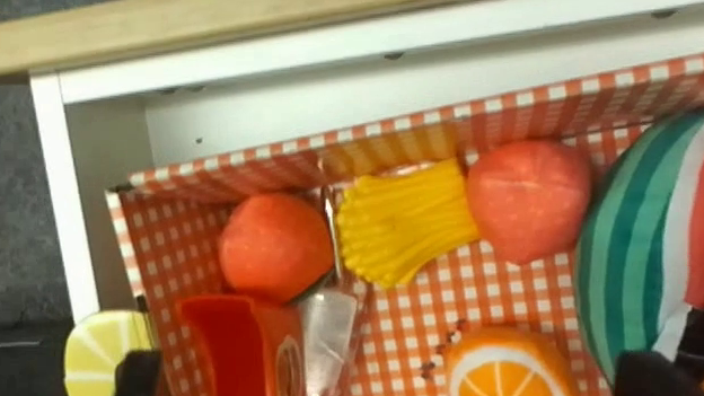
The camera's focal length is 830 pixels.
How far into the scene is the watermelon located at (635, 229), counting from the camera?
Roughly 353 mm from the viewpoint.
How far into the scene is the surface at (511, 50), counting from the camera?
Roughly 404 mm from the viewpoint.
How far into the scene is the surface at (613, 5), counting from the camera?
Roughly 350 mm from the viewpoint.
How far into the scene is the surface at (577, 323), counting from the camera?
Roughly 405 mm from the viewpoint.
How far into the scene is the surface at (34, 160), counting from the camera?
Roughly 1220 mm from the viewpoint.
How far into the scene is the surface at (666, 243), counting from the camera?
Roughly 347 mm from the viewpoint.
